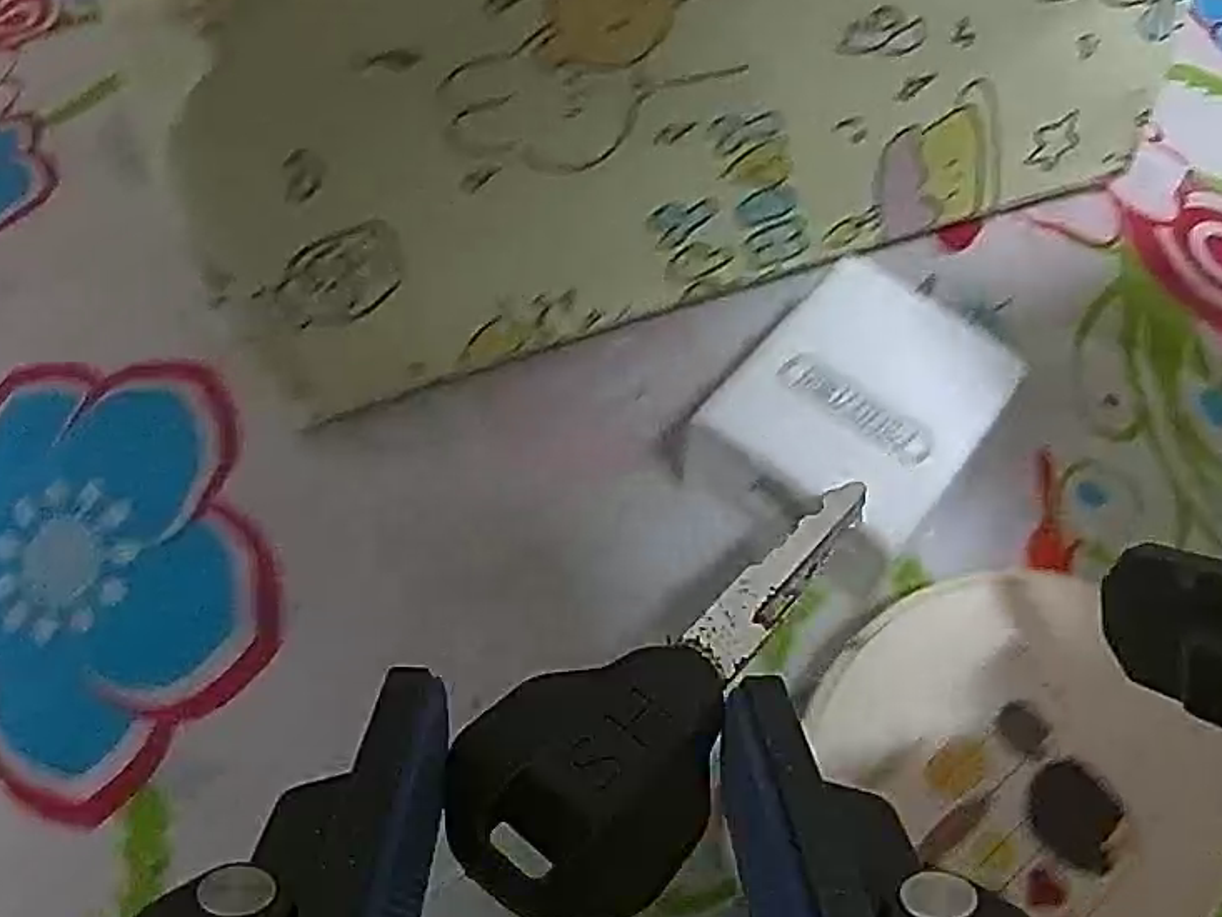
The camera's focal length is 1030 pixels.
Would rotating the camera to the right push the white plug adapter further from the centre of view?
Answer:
No.
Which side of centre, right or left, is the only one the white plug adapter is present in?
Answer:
Right.
